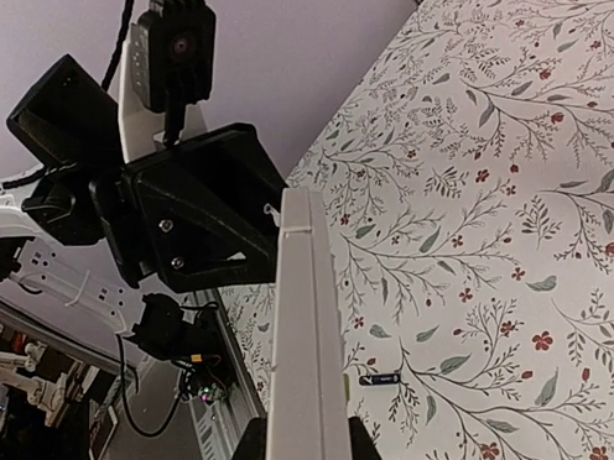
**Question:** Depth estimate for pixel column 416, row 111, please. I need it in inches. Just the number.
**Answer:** 22.6

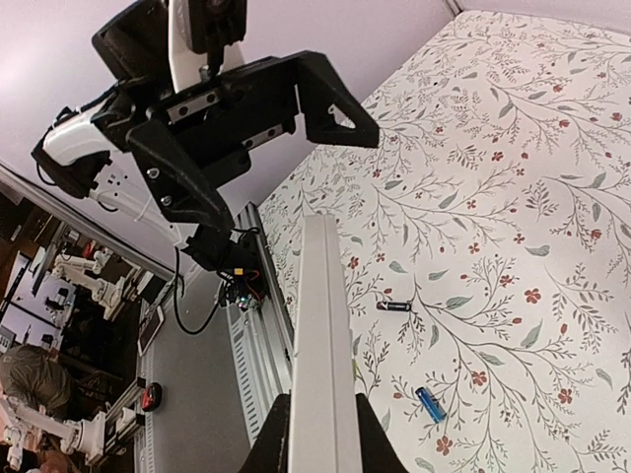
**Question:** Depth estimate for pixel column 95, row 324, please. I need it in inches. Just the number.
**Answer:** 128.4

